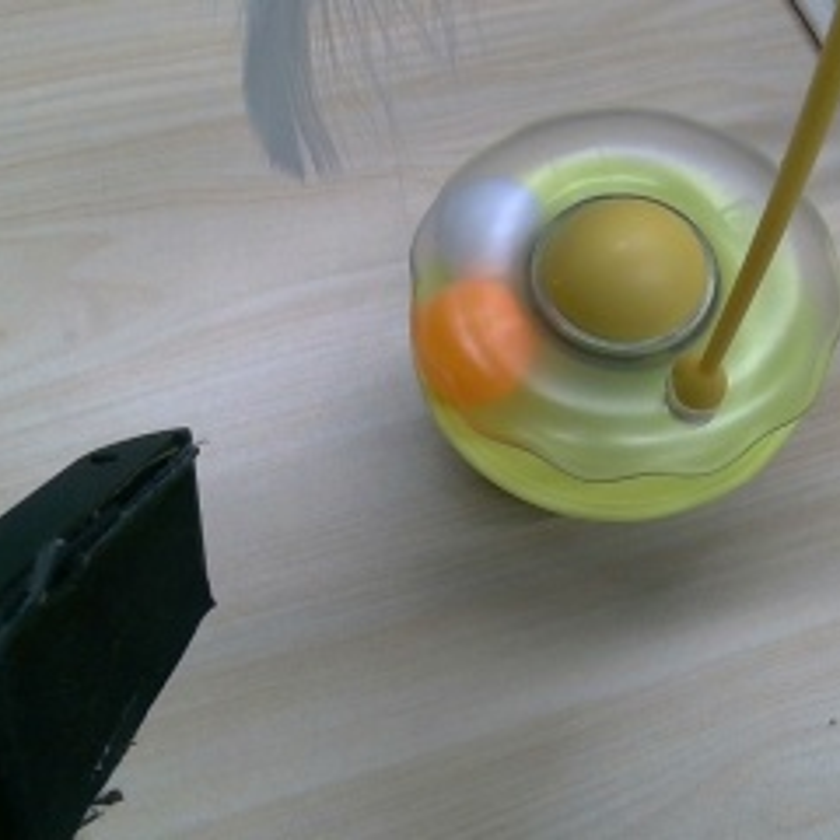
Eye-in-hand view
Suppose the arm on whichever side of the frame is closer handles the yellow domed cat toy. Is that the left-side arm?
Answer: no
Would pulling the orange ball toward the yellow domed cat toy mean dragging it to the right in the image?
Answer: yes
